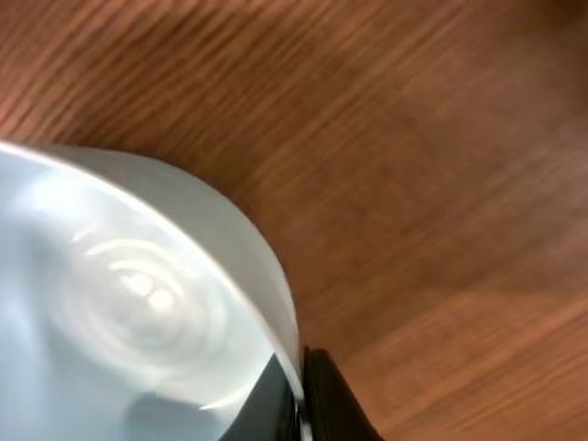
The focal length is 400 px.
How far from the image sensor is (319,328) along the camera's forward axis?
0.129 meters

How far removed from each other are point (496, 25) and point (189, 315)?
11.8 cm

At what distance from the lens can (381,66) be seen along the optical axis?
0.328ft

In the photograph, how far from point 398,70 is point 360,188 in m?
0.032

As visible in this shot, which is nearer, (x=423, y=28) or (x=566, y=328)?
(x=423, y=28)

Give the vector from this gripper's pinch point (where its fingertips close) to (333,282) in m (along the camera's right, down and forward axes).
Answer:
(0.009, -0.015, 0.028)

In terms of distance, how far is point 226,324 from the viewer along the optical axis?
0.409ft

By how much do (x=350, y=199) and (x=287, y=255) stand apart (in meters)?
0.026

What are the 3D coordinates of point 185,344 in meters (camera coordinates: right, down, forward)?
(-0.035, 0.041, 0.131)

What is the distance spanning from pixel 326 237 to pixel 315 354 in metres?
0.041

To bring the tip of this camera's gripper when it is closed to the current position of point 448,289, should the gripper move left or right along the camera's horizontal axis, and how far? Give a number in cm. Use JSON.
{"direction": "right", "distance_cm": 4.4}

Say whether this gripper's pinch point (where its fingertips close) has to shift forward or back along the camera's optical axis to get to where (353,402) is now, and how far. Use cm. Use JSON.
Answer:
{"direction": "back", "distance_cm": 2.9}

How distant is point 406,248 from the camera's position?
0.382 ft

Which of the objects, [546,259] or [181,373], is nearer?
[546,259]

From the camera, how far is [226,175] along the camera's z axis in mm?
114

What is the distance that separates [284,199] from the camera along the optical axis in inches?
4.53

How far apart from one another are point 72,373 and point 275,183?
3.69 inches

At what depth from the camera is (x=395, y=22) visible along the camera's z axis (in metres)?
0.096

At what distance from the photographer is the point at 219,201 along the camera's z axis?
0.371ft

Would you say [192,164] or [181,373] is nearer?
[192,164]

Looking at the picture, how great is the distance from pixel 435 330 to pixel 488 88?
0.242ft

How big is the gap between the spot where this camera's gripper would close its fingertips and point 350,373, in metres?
0.046

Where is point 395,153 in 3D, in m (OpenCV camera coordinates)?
(0.028, -0.018, 0.107)

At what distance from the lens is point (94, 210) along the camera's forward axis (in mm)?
119

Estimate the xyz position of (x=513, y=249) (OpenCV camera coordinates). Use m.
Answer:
(0.064, 0.008, 0.113)
